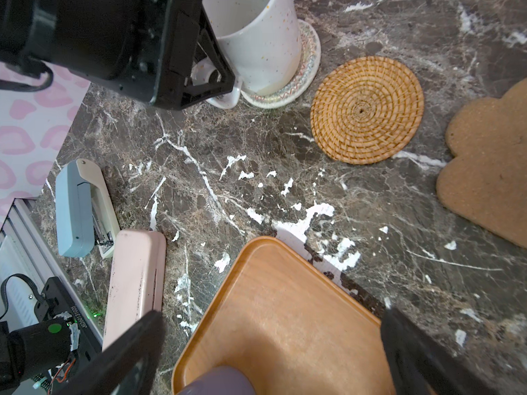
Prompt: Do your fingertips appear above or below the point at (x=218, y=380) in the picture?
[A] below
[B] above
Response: [B] above

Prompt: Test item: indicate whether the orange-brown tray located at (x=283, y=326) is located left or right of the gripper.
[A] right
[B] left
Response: [A] right

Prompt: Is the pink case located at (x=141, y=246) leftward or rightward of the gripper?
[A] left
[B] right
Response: [A] left

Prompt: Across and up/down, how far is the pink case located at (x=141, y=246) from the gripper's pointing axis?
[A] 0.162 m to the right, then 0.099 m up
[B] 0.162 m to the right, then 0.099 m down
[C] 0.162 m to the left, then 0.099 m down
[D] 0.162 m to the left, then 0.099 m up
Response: [C] 0.162 m to the left, then 0.099 m down

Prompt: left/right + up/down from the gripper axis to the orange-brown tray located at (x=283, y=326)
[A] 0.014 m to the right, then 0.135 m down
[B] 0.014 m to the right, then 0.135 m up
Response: [A] 0.014 m to the right, then 0.135 m down

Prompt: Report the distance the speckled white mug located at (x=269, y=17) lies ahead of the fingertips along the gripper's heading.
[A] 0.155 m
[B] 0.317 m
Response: [A] 0.155 m

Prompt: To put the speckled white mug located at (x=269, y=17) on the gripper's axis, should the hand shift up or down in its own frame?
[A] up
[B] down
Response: [A] up

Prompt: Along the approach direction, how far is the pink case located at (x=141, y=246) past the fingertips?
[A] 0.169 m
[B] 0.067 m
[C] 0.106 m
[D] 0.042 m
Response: [A] 0.169 m

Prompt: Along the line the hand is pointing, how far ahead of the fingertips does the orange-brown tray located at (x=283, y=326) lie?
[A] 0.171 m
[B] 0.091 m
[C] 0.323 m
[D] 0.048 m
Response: [B] 0.091 m

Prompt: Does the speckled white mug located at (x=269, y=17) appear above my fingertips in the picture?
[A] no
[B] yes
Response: [B] yes

